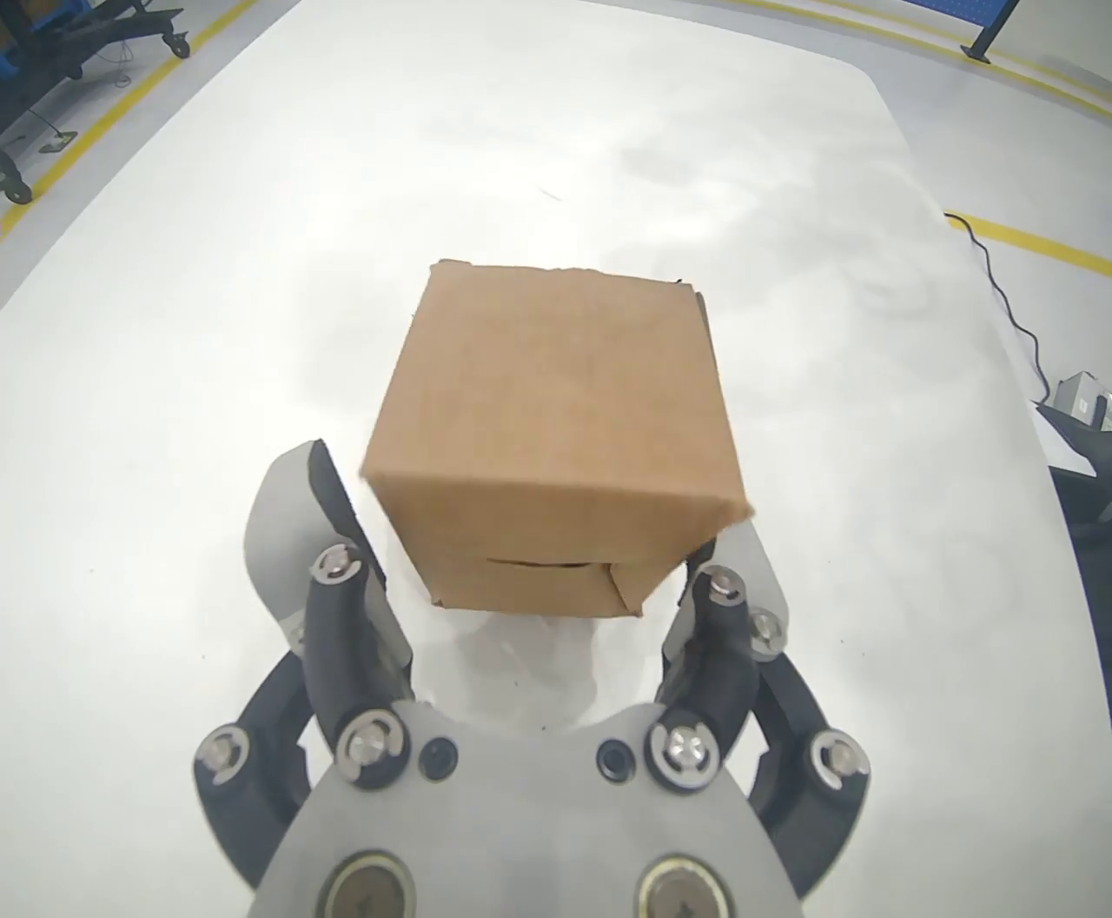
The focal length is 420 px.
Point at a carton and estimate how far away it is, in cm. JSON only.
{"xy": [556, 407], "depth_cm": 8.6}
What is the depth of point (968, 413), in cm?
21.7
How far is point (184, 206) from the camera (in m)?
0.241
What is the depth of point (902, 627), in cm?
16.9
